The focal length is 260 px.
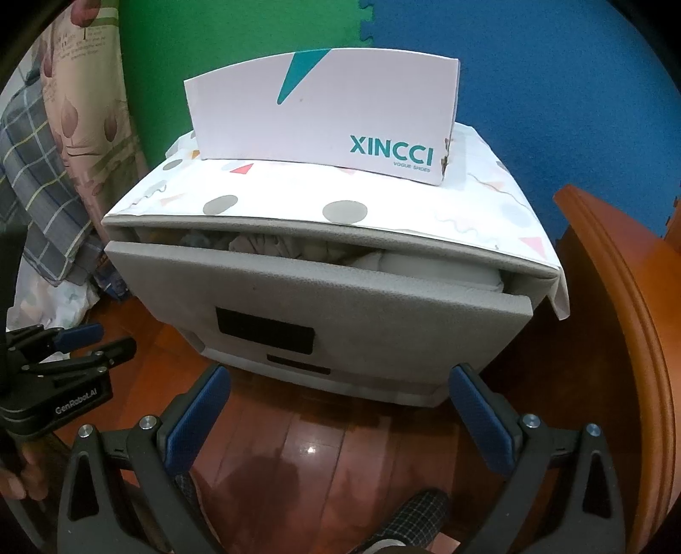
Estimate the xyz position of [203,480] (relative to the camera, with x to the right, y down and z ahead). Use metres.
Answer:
(-0.293, 0.413, 0.398)

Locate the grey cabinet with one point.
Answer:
[324, 341]

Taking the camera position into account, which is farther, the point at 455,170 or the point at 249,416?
the point at 249,416

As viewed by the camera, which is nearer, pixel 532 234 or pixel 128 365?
pixel 532 234

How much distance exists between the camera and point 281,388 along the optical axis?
0.547m

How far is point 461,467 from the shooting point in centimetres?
40.4

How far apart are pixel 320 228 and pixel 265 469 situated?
19.80 inches

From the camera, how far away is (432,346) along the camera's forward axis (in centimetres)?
21.0

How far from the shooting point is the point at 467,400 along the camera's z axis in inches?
3.36

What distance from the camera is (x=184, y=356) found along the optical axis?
598mm

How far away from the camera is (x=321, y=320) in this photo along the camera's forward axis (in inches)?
8.35

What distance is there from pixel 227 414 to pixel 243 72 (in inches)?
23.93

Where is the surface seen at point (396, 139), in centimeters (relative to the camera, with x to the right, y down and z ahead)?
(4.5, -11.5, 17.6)

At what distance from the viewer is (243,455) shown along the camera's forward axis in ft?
1.455

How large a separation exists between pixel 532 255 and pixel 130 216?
1.211 ft

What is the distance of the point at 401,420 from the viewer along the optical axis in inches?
19.27

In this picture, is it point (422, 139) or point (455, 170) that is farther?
point (455, 170)

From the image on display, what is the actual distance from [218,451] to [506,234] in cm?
61.7
